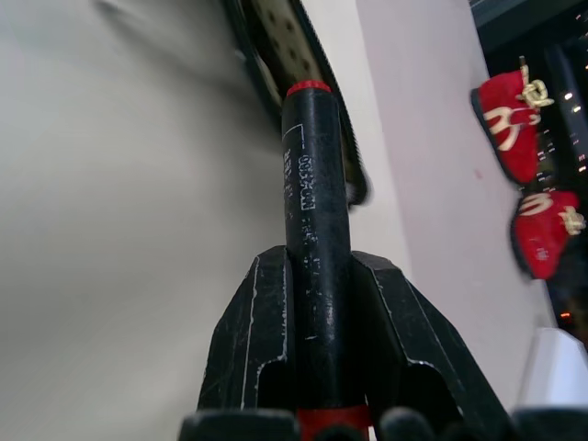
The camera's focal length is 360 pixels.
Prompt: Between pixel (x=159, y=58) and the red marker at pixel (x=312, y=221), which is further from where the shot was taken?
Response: pixel (x=159, y=58)

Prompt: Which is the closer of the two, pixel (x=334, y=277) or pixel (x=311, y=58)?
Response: pixel (x=334, y=277)

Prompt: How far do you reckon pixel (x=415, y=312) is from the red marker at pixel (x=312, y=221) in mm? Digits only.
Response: 35

